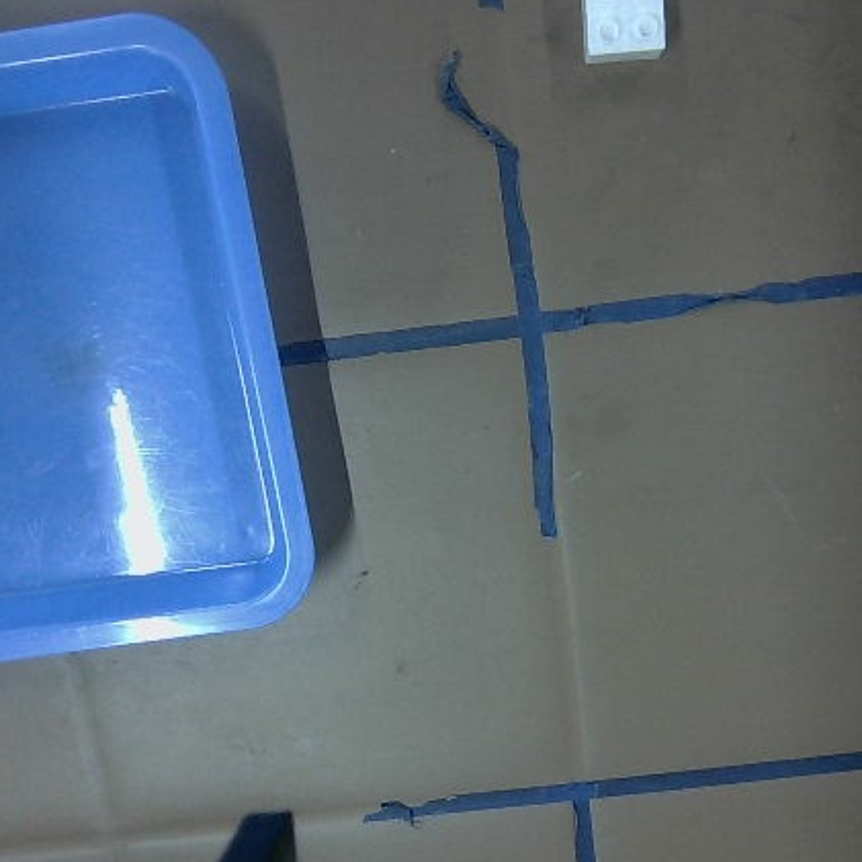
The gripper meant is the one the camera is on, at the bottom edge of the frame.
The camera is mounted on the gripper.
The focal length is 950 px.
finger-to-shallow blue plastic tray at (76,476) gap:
370 mm
